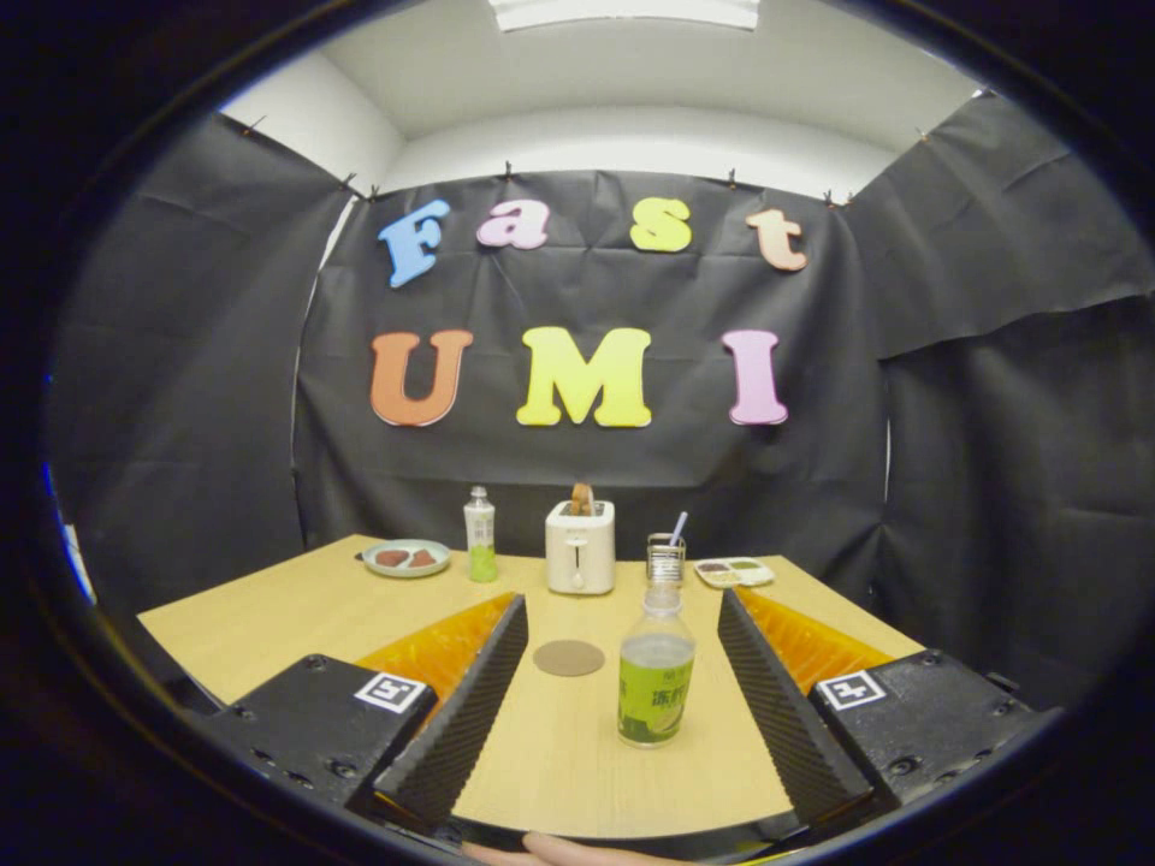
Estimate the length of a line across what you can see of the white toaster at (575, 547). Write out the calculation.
Real size: about 12.0 cm
Opposite edges: (545, 547), (614, 547)
Size in pixels = 614 - 545 = 69 px
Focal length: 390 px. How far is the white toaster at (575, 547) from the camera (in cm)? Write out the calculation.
Depth = focal length * real size / size in pixels = 390 * 12.0 / 69 = 67.8 cm
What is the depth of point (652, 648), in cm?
22.7
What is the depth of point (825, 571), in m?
0.942
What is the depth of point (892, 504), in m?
0.924
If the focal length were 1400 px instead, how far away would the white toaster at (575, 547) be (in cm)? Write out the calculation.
Depth = focal length * real size / size in pixels = 1400 * 12.0 / 69 = 243.5 cm
